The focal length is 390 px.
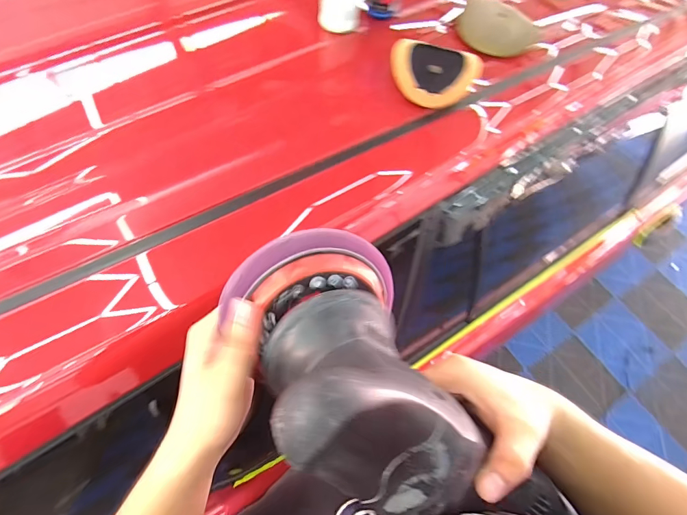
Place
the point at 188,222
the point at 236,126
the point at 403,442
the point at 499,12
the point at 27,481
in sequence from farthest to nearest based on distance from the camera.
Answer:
1. the point at 27,481
2. the point at 499,12
3. the point at 236,126
4. the point at 188,222
5. the point at 403,442

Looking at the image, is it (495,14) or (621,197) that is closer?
(495,14)

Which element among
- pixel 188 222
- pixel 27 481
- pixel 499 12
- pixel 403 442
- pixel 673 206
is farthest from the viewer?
pixel 673 206

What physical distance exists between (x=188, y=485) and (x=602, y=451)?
1.012 ft

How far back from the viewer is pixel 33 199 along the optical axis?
507 millimetres

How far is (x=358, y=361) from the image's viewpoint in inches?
9.18

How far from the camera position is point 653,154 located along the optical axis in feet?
3.398

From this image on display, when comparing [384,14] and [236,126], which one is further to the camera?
[384,14]

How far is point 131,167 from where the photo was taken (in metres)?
0.553

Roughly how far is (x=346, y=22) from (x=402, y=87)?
17.0 centimetres

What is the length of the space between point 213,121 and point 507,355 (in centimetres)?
222.6

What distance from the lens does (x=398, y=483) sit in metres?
0.218

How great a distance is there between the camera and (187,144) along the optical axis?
0.583 m

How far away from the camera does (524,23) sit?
67.0cm

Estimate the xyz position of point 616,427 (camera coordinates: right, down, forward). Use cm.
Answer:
(145.7, 91.2, 208.2)

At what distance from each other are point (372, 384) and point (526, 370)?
235.9cm

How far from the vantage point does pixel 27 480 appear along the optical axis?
1024 mm

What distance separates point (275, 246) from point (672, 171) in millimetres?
1733

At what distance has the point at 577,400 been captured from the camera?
2161 mm

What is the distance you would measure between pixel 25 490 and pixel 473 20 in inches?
60.00

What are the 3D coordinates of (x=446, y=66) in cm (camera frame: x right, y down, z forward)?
(16.8, -31.3, 63.7)

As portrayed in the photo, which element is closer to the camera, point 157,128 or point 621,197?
point 157,128

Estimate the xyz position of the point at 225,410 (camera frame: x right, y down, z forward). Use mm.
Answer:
(-81, 104, 265)
